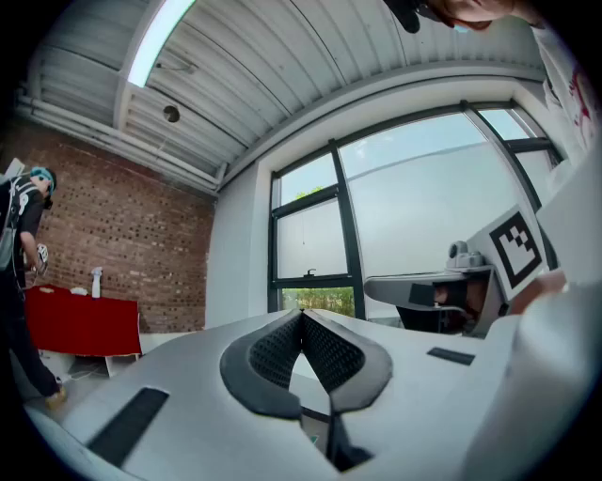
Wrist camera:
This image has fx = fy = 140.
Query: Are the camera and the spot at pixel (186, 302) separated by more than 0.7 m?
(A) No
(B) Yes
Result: (B) Yes
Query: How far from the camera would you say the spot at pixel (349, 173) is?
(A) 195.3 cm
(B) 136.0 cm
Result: (B) 136.0 cm
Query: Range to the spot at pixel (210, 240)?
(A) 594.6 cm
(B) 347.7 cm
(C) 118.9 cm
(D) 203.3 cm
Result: (D) 203.3 cm
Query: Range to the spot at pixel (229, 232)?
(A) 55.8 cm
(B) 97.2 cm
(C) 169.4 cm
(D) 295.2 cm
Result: (C) 169.4 cm
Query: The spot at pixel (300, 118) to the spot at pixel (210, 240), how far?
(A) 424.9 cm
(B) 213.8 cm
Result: (B) 213.8 cm
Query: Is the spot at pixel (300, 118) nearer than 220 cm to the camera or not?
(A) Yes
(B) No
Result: (A) Yes
